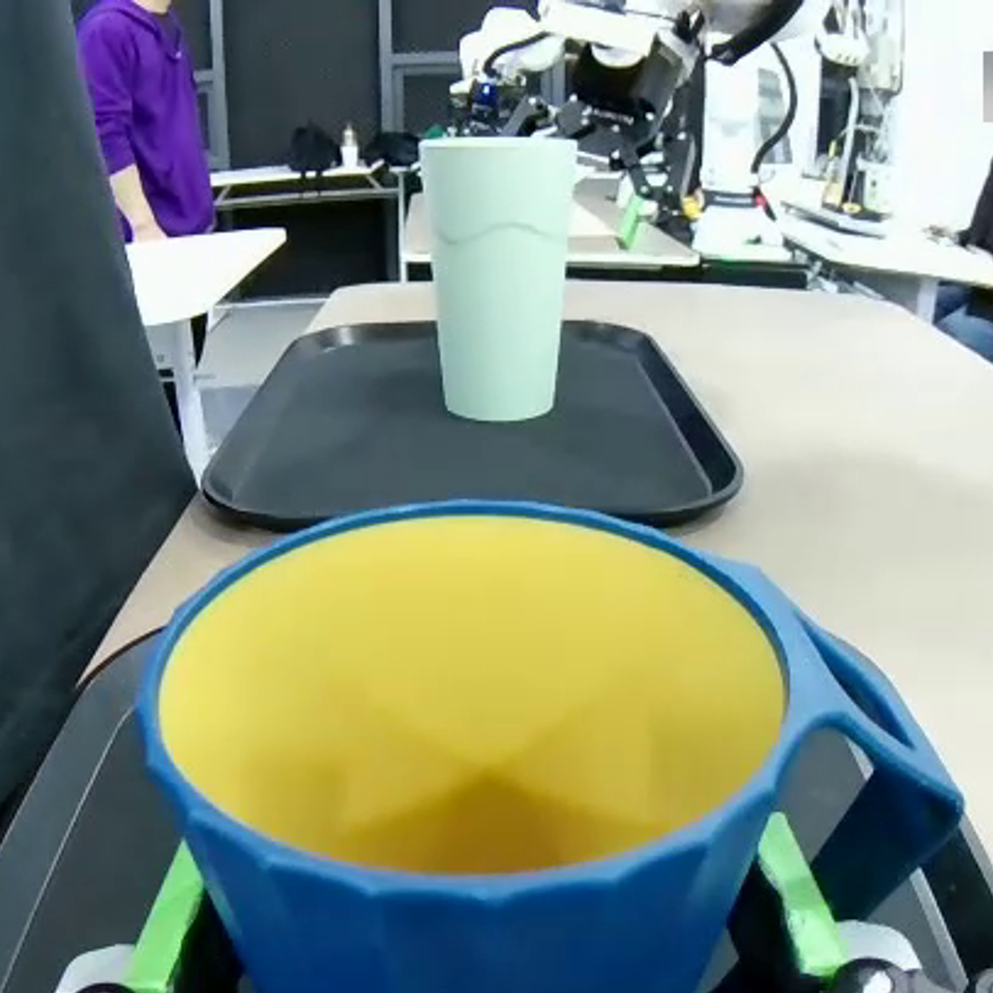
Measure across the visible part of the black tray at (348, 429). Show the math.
True span ≈ 26.6 cm
Edge pixels: (232, 428), (709, 422)
Span in pixels = √((709 - 232)² + (428 - 422)²) = 477 px
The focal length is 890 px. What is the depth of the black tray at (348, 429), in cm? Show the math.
Distance = focal length × true span / span in pixels = 890 × 26.6 / 477 = 49.6 cm
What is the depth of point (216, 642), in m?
0.116
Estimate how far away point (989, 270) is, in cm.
184.2
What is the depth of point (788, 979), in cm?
9.9
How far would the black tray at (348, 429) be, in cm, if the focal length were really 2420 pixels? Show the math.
Distance = focal length × true span / span in pixels = 2420 × 26.6 / 477 = 135.0 cm
